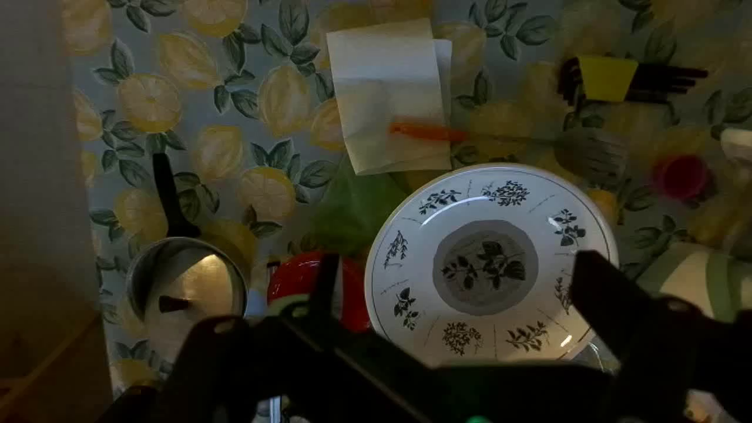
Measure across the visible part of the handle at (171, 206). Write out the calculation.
Physical span: about 10.3 cm
Edge pixels: (152, 162), (184, 236)
Span in pixels = sqrt((184 - 152)^2 + (236 - 162)^2) = 81 px
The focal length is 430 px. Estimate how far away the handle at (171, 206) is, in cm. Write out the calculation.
Depth = focal length * physical span / span in pixels = 430 * 10.3 / 81 = 54.7 cm
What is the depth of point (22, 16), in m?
1.221
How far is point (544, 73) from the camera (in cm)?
54.1
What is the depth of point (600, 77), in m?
0.529
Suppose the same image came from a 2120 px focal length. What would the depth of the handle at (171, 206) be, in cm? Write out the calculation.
Depth = focal length * physical span / span in pixels = 2120 * 10.3 / 81 = 269.6 cm
